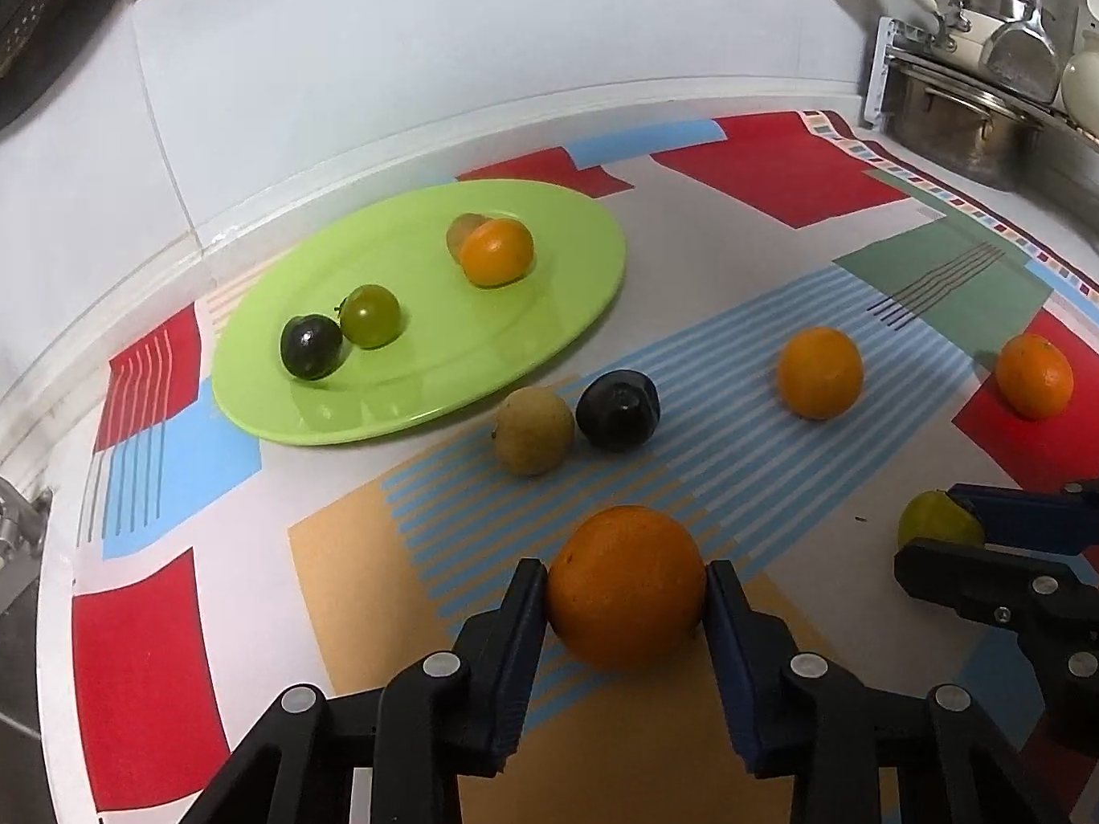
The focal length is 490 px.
<question>To reach the small orange fruit near <627, 578> in this image, which way should the green plate near <467, 339> go vertically?
1) down 2) up</question>
<answer>1</answer>
<question>To head to the small orange fruit near <627, 578>, should the dark round fruit near <618, 412> move down or up in the image?
1) up 2) down</question>
<answer>2</answer>
<question>Using the small orange fruit near <627, 578> as the baseline, is the dark round fruit near <618, 412> farther from the camera or closer to it?
1) closer 2) farther</question>
<answer>2</answer>
<question>Is the dark round fruit near <618, 412> narrow enough to fit between gripper fingers that open to 40 mm?
1) Yes 2) No</question>
<answer>1</answer>
<question>To reach where the green plate near <467, 339> sits, must the small orange fruit near <627, 578> move closer to the camera or farther from the camera?
1) closer 2) farther</question>
<answer>2</answer>
